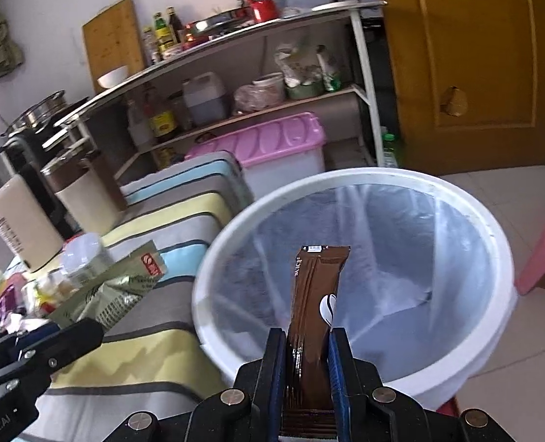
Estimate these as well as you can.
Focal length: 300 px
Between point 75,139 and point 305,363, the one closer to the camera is point 305,363.
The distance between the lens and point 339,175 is 31.1 cm.
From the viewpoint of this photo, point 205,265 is 25.2 cm away.
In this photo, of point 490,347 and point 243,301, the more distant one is point 243,301.
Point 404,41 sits 85.3 cm from the camera.
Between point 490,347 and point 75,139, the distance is 126.4 cm.
